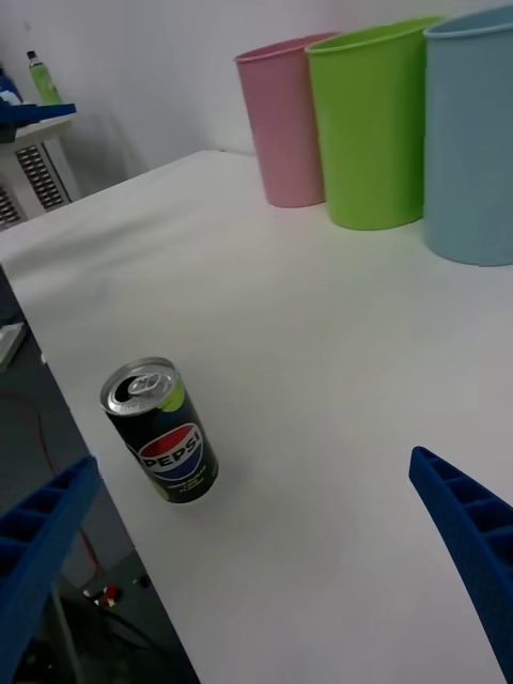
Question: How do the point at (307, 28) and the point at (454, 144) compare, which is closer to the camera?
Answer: the point at (454, 144)

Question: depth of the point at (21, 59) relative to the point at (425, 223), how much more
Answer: 1.789 meters

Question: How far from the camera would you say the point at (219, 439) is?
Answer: 0.351 meters

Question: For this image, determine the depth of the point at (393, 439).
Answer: 0.315 meters

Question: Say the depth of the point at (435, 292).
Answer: 0.445 meters

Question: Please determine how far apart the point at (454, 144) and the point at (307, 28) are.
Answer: 0.445 meters

